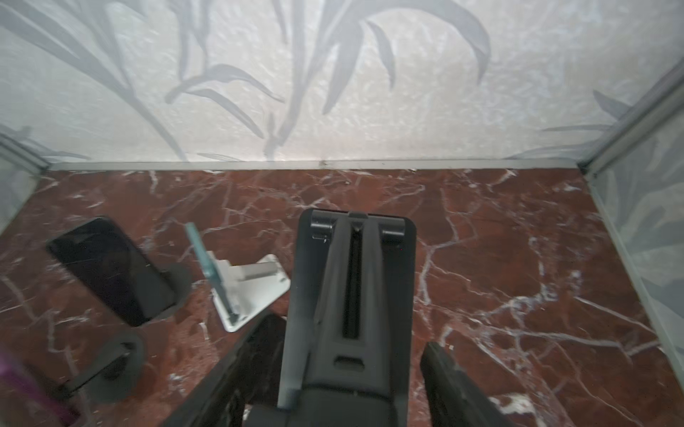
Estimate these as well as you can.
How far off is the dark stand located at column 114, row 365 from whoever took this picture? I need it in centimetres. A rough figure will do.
35 centimetres.

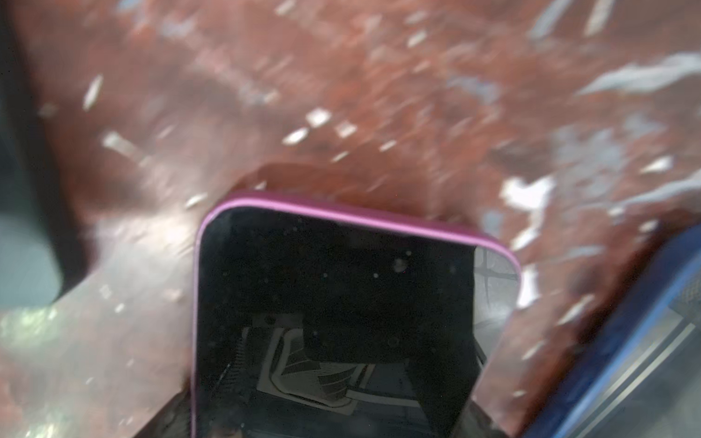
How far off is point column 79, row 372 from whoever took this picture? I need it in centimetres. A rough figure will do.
8 centimetres.

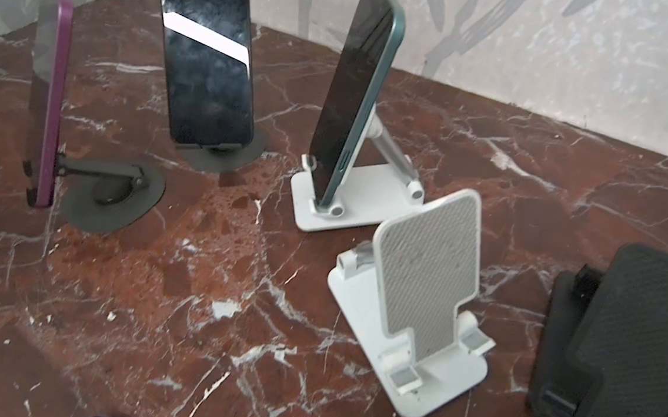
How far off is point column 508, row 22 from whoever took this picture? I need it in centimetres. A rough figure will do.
46 centimetres.

